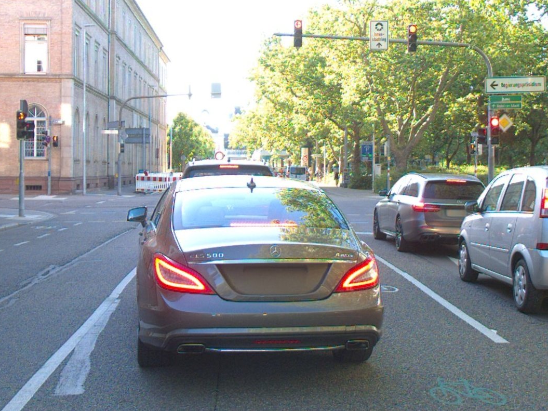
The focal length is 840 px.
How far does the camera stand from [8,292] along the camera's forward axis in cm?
1066

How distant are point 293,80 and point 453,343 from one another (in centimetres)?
6402

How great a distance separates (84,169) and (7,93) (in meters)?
6.22

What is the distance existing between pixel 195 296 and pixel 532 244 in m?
4.97

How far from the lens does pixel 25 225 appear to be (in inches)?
917

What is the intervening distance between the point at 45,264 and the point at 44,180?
31396 millimetres

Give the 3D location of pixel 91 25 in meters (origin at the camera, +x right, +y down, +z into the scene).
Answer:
(-10.86, -10.23, 49.34)

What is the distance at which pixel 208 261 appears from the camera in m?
5.70

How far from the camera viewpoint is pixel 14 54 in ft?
143

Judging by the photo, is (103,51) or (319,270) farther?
(103,51)

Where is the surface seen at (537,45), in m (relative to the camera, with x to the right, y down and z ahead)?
(17.43, -10.08, 55.34)

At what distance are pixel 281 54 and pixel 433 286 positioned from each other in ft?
199

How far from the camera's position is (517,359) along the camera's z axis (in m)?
6.97

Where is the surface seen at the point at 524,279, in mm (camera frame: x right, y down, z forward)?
(2863, 801, 9675)

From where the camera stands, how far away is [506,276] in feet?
33.7

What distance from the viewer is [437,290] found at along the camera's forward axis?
10.9 meters

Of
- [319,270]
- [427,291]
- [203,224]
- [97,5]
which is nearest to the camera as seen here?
[319,270]

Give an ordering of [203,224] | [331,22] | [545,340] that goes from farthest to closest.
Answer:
[331,22], [545,340], [203,224]

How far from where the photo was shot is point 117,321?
27.8 feet

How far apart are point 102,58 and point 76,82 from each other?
8831 millimetres

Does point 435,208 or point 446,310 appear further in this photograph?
point 435,208

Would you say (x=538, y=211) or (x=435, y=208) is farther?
(x=435, y=208)

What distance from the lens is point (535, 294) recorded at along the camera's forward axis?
9.29 metres
